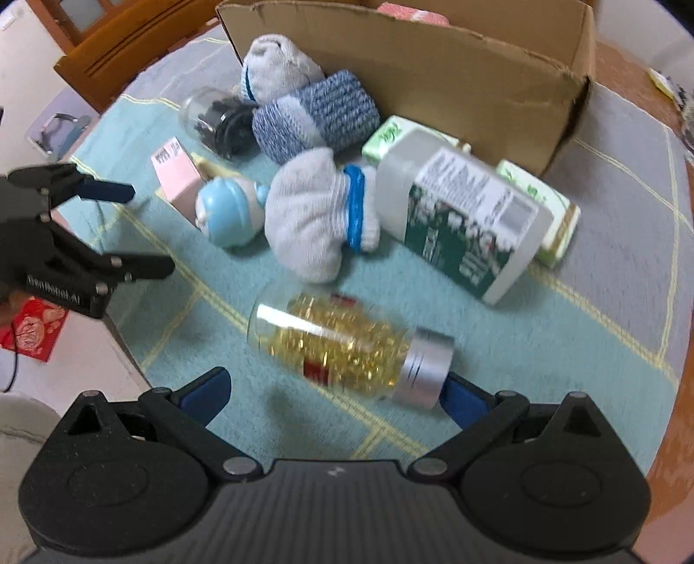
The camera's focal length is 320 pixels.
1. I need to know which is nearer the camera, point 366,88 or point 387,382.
Point 387,382.
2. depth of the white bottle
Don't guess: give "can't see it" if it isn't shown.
12.8 centimetres.
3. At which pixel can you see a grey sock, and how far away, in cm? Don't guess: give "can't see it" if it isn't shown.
317,217, 17.1 centimetres
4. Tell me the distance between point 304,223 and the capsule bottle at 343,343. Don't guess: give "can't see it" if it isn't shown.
7.0 centimetres.
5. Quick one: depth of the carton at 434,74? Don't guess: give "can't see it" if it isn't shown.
15.1 centimetres.
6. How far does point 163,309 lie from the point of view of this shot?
20.7 centimetres.
